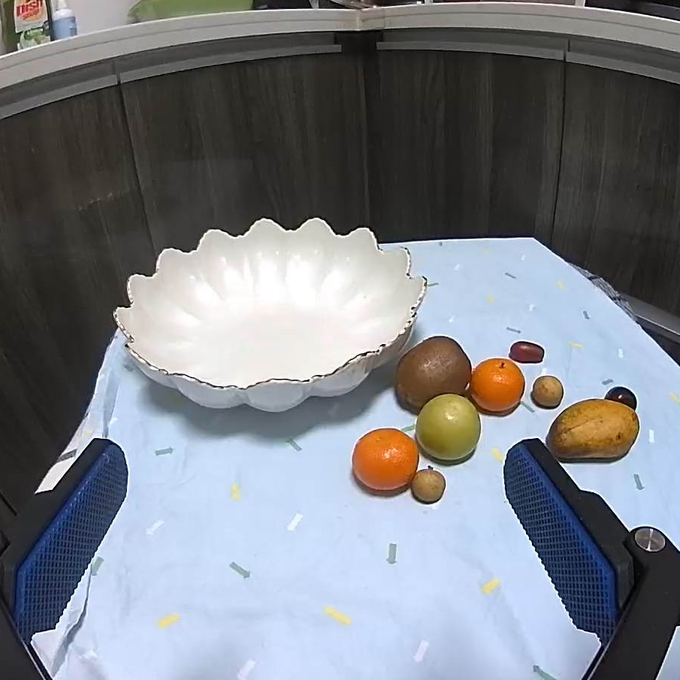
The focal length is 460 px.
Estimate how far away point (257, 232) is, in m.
0.538
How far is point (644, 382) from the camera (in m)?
0.349
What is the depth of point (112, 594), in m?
0.233
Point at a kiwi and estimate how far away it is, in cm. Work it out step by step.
Location: (435, 368)
Endpoints: (395, 385), (468, 357)
Apparent size = √((468 − 395)² + (385 − 357)²) = 78 px
Physical size ≈ 6.3 cm
Distance = focal length × physical size ÷ apparent size = 460 × 6.3 ÷ 78 = 37.2 cm
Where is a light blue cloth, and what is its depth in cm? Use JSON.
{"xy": [460, 649], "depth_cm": 19.6}
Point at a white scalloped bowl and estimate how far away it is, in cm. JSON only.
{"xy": [273, 317], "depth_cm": 49.4}
